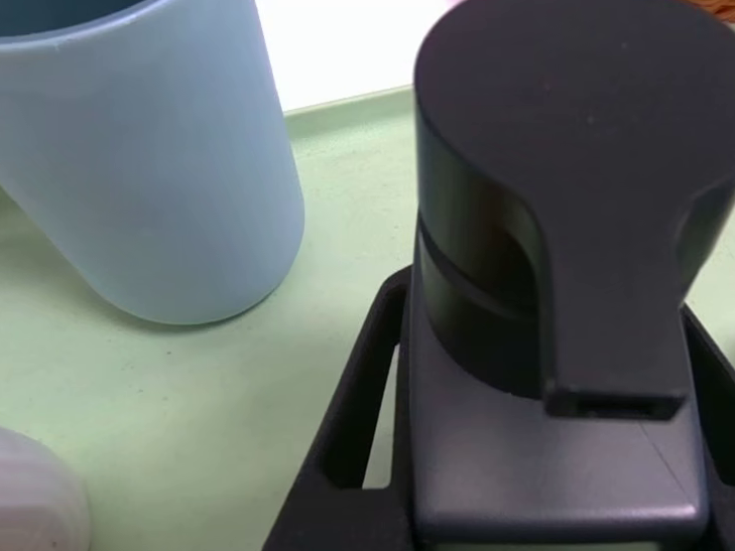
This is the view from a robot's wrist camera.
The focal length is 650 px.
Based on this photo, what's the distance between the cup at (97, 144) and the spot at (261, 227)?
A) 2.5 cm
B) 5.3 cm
B
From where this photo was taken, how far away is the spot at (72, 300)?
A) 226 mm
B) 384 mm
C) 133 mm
A
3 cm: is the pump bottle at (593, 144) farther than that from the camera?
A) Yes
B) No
A
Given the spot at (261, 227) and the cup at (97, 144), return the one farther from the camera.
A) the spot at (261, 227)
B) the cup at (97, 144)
A
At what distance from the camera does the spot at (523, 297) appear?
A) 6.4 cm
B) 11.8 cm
A
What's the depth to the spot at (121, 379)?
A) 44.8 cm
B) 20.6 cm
B
